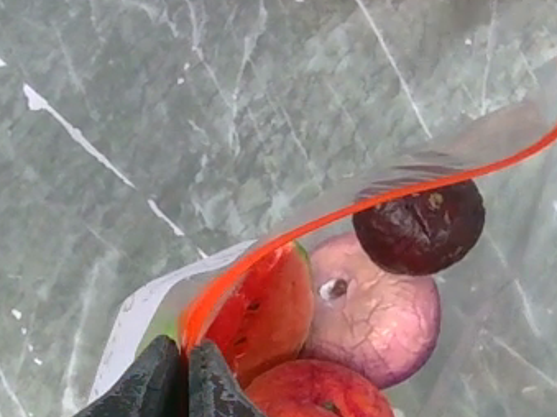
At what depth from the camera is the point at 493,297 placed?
1.341 ft

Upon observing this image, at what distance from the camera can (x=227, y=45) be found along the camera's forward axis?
1.494ft

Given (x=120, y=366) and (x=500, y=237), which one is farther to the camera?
(x=500, y=237)

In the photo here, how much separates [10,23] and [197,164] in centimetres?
15.9

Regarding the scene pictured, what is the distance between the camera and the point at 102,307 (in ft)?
1.306

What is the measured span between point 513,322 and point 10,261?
0.290 metres

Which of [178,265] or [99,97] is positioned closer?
[178,265]

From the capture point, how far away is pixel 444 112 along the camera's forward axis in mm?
445

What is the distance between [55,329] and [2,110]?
0.144 metres

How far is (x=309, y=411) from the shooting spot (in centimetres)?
25.2

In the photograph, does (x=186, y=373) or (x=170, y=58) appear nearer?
(x=186, y=373)

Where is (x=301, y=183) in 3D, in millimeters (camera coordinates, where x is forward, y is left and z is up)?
(427, -12, 14)

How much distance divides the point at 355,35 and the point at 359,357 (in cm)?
24.2

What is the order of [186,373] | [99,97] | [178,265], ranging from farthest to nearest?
[99,97]
[178,265]
[186,373]

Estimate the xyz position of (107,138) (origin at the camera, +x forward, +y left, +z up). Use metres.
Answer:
(0.432, 0.106, 0.042)

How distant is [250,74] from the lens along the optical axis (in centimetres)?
44.9

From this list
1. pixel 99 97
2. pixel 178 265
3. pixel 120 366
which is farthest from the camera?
pixel 99 97

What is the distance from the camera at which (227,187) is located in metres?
0.424

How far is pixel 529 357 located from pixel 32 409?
0.278 metres

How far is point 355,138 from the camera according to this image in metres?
0.437

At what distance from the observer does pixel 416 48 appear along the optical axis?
45.8cm

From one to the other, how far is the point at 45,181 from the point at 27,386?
12.3 cm

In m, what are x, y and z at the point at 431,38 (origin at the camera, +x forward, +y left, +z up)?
(0.461, -0.093, 0.104)
